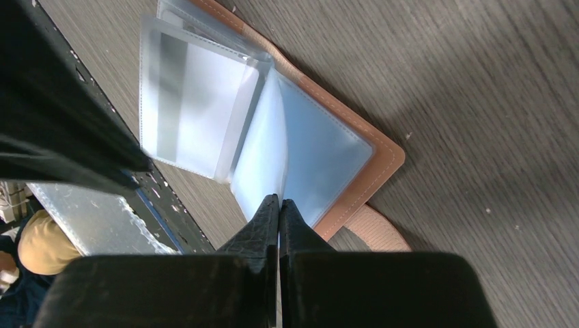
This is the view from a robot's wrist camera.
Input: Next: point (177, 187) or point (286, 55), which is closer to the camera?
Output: point (286, 55)
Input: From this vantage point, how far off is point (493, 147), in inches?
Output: approx. 4.3 inches
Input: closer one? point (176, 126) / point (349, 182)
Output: point (349, 182)
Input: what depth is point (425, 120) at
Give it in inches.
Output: approx. 4.7 inches
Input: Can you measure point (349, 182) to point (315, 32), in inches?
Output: approx. 2.8 inches
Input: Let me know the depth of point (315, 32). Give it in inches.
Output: approx. 5.1 inches
